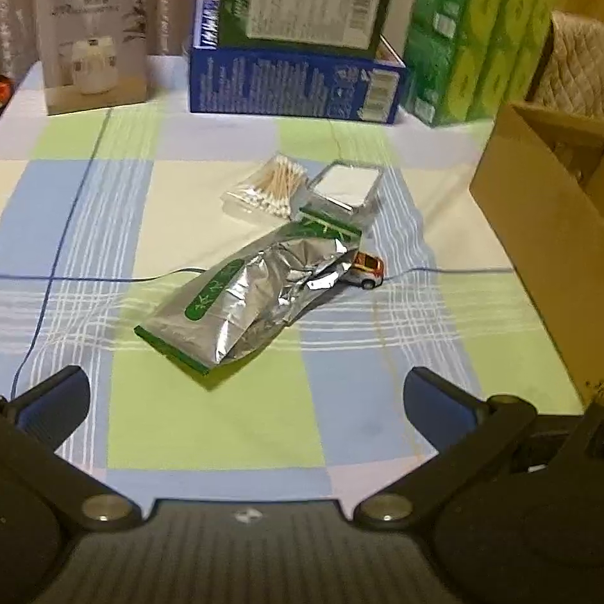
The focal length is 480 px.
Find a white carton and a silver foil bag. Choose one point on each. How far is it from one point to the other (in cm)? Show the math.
White carton: pixel (88, 0), depth ≈ 47.5 cm
Silver foil bag: pixel (230, 310), depth ≈ 35.5 cm
Difference across the image ≈ 37.6 cm
Depth difference = 47.5 - 35.5 = 12.0 cm
Total distance = √(difference across the image² + depth difference²) = √(37.6² + 12.0²) = 39.5 cm
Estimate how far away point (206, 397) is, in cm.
33.7
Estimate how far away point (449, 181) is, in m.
0.552
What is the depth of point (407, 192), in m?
0.529
